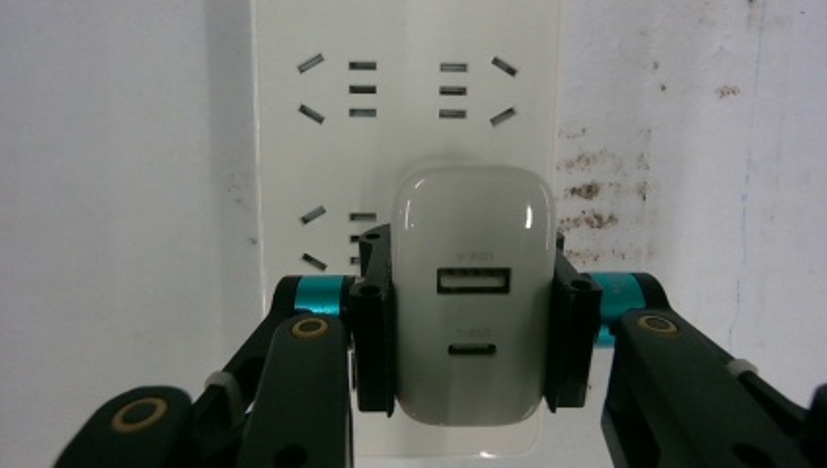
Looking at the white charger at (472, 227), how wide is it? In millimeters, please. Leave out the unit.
30

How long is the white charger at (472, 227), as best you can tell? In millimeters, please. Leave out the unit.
53

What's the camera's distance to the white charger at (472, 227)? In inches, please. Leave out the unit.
3.2

